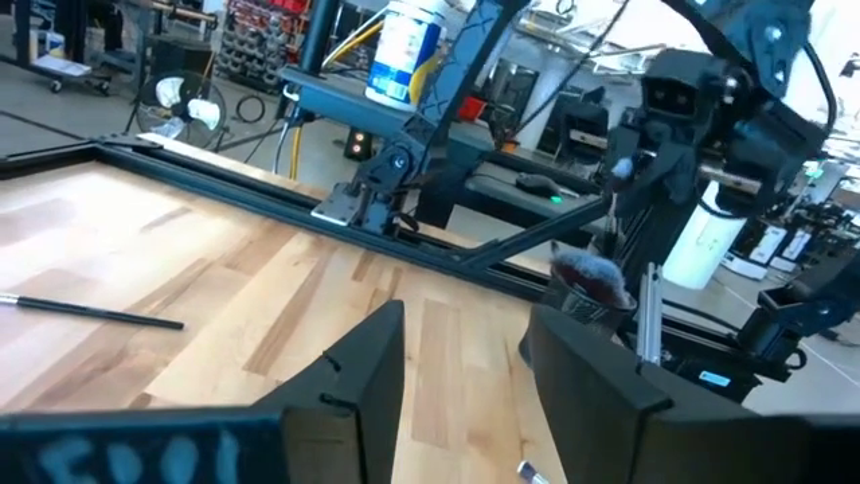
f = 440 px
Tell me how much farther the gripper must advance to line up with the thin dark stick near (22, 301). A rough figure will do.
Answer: ~170 mm
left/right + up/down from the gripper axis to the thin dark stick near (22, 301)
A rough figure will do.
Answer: 297 mm to the left and 83 mm down
